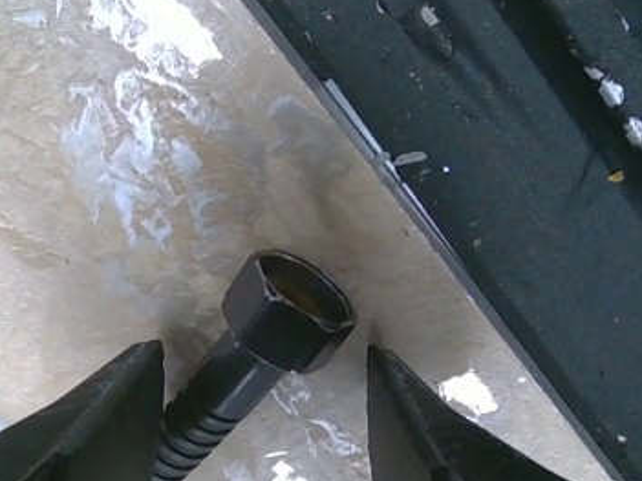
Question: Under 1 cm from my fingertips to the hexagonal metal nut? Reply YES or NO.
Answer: NO

